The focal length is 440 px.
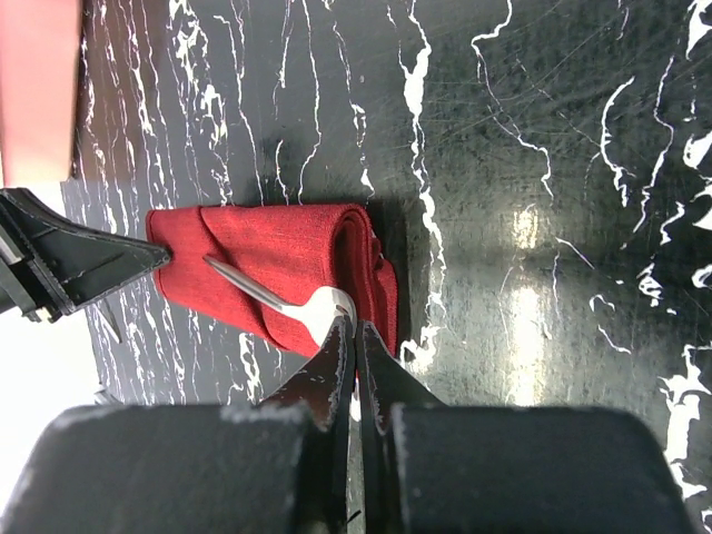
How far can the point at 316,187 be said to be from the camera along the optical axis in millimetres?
255

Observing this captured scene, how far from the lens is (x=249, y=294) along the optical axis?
28.9 centimetres

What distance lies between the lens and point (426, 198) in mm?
202

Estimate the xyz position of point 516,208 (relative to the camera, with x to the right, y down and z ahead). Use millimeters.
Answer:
(62, -25, 173)

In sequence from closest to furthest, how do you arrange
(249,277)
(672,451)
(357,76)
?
1. (672,451)
2. (357,76)
3. (249,277)

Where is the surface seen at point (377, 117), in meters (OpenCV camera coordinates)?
(0.008, -0.076, 0.213)

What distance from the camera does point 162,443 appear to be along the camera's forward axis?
32 millimetres

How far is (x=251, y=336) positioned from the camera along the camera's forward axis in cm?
34.4

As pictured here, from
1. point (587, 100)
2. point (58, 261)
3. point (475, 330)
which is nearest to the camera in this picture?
point (587, 100)

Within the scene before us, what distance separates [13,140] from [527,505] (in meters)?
0.69

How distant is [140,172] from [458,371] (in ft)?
1.28

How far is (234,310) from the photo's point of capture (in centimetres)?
30.1

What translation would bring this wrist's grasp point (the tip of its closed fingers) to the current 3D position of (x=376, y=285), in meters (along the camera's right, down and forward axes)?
(0.010, -0.013, 0.070)

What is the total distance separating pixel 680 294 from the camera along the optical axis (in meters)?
0.14

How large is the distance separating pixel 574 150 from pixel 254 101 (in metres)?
0.21

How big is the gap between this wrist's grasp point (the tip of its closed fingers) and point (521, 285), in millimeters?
74

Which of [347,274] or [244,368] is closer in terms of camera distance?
[347,274]

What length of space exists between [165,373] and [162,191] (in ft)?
0.72

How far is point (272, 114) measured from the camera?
0.27 m

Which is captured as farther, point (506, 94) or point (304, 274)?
point (304, 274)

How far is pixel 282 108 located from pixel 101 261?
0.20 m

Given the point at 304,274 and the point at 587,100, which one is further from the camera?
the point at 304,274

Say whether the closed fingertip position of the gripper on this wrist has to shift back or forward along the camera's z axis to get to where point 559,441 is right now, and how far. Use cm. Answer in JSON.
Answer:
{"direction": "back", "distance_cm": 11.8}

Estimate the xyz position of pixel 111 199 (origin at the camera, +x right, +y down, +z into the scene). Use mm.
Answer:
(-301, -87, 524)

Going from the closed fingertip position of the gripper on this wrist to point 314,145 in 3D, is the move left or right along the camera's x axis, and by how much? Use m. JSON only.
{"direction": "left", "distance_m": 0.025}

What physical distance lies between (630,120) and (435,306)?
10.9cm

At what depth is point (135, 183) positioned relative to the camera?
45.9cm
